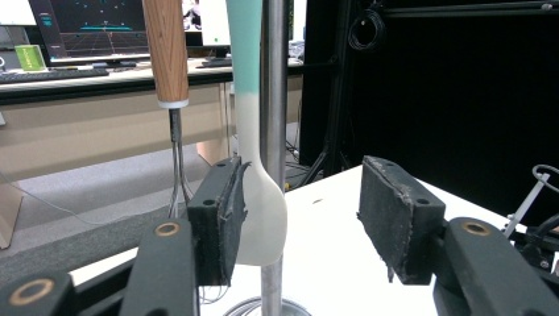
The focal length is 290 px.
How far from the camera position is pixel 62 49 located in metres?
1.367

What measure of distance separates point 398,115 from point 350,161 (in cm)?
39.5

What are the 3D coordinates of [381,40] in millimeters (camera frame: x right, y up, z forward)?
(441, 498, 1206)

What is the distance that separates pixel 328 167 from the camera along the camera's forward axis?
5.293 feet

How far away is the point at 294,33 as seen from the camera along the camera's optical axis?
7.554 ft

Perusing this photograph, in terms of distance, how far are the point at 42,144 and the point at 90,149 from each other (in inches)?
6.75

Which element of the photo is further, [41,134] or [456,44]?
[41,134]

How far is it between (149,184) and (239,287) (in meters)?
1.604

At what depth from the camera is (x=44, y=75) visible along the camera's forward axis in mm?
1198

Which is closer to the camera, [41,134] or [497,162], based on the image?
[497,162]

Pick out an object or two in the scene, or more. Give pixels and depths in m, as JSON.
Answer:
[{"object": "wooden-handled whisk", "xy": [164, 53], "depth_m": 0.142}]

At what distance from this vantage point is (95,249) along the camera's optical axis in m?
1.256

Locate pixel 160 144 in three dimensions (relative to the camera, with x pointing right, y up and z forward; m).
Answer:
(-0.614, 0.069, 1.489)

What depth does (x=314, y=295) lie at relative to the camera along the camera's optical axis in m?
0.359

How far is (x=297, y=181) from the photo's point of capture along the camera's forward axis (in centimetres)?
182.6

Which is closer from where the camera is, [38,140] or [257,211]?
[257,211]

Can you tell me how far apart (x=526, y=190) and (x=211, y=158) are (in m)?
1.645

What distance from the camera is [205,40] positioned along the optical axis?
1.682 meters
